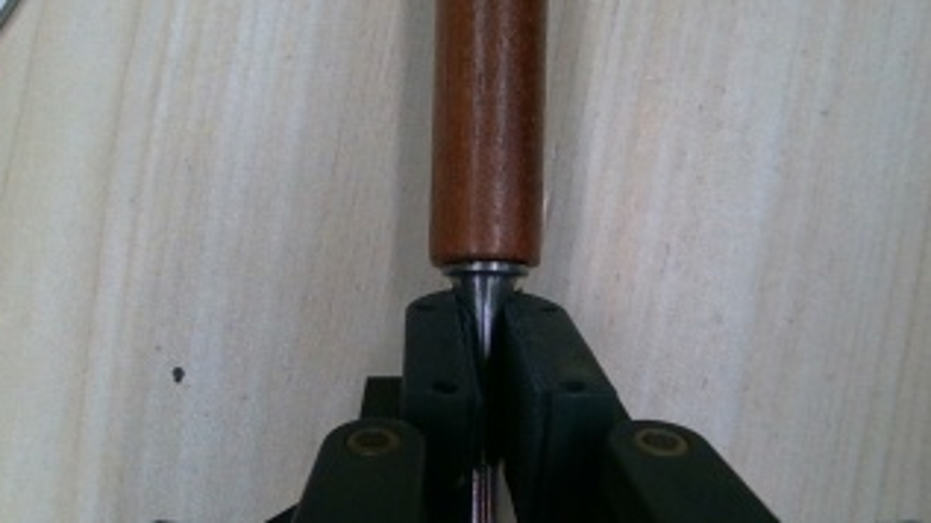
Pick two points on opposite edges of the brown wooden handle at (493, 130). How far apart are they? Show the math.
Actual span ≈ 1.6 cm
Edges: (435, 129), (540, 131)
Span in the image = √((540 - 435)² + (131 - 129)²) = 105 px
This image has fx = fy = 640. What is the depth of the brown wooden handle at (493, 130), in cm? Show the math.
Depth = focal length × actual span / span in the image = 640 × 1.6 / 105 = 9.8 cm
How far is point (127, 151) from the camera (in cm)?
12.2
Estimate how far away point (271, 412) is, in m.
0.120
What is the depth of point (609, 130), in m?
0.118
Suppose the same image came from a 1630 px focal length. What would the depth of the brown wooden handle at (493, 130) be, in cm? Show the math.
Depth = focal length × actual span / span in the image = 1630 × 1.6 / 105 = 24.8 cm
